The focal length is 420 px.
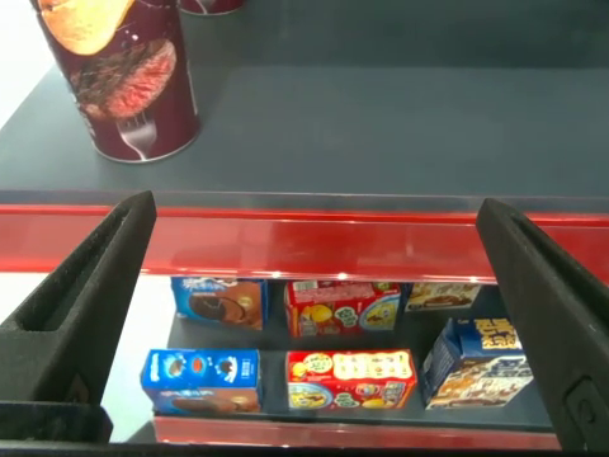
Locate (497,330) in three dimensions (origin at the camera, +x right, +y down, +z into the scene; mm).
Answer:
(204, 108, 444)

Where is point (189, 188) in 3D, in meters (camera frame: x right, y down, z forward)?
(-0.060, -0.021, 0.214)

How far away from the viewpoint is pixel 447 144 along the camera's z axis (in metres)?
0.244

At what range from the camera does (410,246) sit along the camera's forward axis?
0.217 meters

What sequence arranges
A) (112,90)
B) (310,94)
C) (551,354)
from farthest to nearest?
(310,94) > (112,90) > (551,354)

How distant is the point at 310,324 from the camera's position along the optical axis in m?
0.572

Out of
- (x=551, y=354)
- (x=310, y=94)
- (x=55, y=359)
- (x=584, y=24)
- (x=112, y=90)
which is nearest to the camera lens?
(x=55, y=359)

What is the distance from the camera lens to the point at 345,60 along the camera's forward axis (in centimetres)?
30.5

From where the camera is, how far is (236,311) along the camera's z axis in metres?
0.578

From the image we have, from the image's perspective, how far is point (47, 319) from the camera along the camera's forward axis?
0.265 ft

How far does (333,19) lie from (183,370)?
395mm

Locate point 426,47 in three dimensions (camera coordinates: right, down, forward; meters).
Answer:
(0.093, -0.139, 0.323)

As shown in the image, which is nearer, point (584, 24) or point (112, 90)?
point (112, 90)

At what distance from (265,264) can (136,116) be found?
0.336 feet

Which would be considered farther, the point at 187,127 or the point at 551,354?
the point at 187,127

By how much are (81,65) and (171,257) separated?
10.2 cm

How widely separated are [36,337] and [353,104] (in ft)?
0.765

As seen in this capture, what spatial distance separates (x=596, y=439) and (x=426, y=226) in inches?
5.51

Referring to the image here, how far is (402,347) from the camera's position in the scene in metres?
0.585

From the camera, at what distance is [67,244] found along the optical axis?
21.7cm

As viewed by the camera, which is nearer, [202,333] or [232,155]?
[232,155]

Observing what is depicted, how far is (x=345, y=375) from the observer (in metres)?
0.476

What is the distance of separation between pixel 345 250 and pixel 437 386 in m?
0.354
